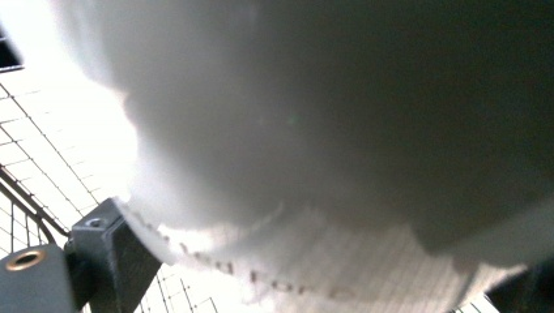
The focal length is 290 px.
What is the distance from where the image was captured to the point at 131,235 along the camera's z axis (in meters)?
0.071

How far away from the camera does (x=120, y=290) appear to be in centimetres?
6.9

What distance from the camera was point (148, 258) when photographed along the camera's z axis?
77 mm

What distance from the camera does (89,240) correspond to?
65mm

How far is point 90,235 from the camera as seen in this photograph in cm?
6.5

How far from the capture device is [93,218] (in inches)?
2.70

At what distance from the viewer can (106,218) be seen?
2.69 inches

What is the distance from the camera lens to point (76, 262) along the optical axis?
6.7cm

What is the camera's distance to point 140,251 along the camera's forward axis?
0.243ft
